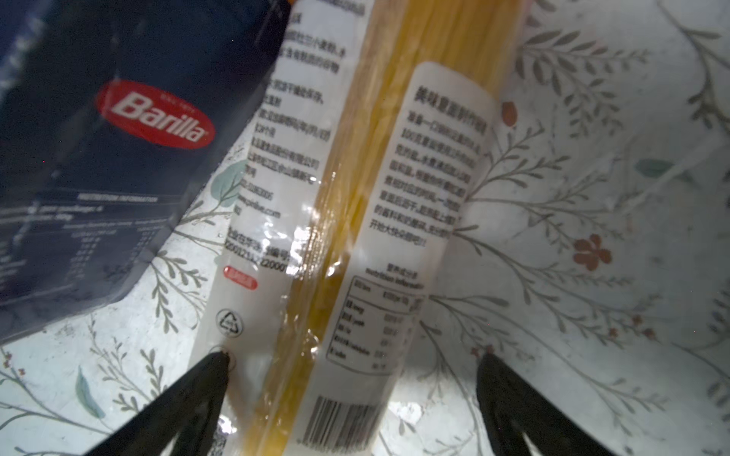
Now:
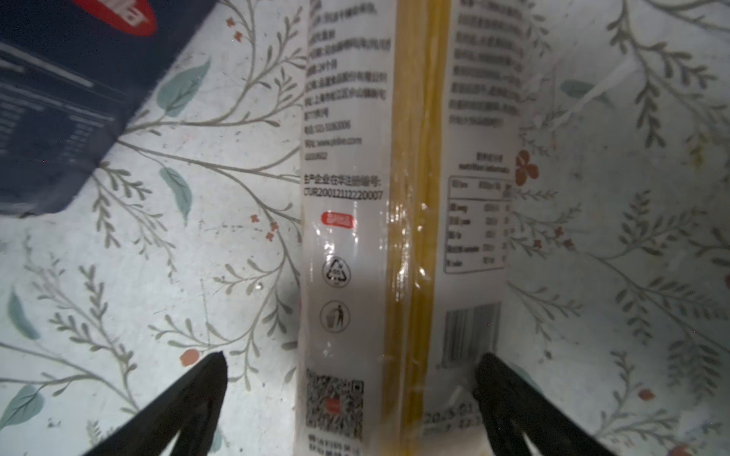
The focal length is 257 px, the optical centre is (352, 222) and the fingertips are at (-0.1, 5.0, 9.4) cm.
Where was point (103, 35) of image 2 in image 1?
[170, 157]
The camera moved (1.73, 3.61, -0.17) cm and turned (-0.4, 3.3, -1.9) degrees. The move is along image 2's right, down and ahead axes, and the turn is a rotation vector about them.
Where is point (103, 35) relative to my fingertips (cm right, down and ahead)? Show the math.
Match in image 1: (170, 157)
Lens distortion: small
Corrected for the turn = (170, 157) rotated by (0.4, -3.3, 1.9) degrees = (149, 146)
Parallax in y = 146 - 35 = 111 px
Pixels from centre = 146 - 222 = -76 px
Depth = (focal length * move down - pixels from centre * move ahead) / parallax = (257 * 3.61 - (-76) * (-0.17)) / 111 = (927.77 - 12.92) / 111 = 914.85 / 111 = 8.2 cm
Right of the camera ≈ -8.0 cm
Down from the camera ≈ -5.7 cm
From the fingertips = (right, down, depth) - fingertips = (-8.0, -5.7, 8.2) - (-0.1, 5.0, 9.4) = (-7.9, -10.7, -1.2) cm
Would the fingertips close on that exact spot? no
